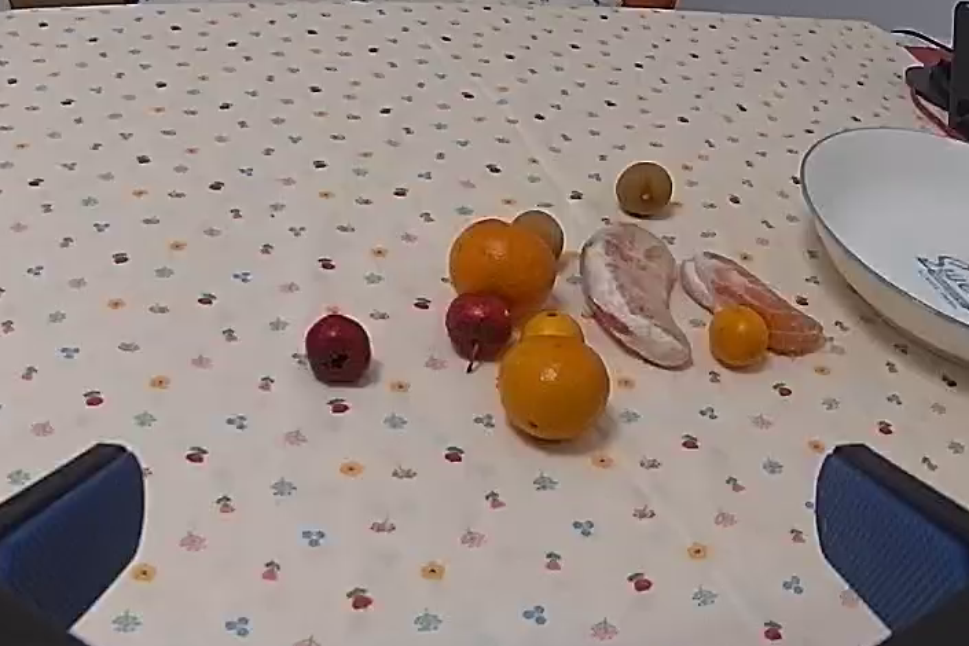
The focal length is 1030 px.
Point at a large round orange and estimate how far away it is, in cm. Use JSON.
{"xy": [506, 263], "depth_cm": 40.6}
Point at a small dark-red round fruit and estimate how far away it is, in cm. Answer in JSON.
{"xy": [338, 344], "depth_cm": 36.8}
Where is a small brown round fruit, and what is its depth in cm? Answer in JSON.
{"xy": [643, 188], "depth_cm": 50.2}
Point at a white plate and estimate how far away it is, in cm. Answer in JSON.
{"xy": [964, 243], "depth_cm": 52.3}
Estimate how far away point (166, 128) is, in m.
0.522
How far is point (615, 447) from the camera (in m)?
0.368
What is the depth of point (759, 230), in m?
0.515
